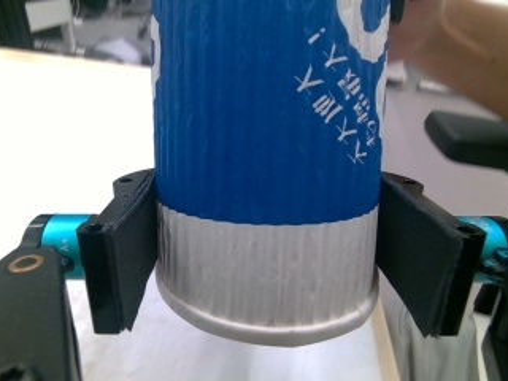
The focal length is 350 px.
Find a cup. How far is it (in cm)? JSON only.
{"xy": [264, 143], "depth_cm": 7.1}
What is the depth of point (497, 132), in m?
0.316
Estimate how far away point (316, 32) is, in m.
0.065
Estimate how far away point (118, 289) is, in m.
0.074
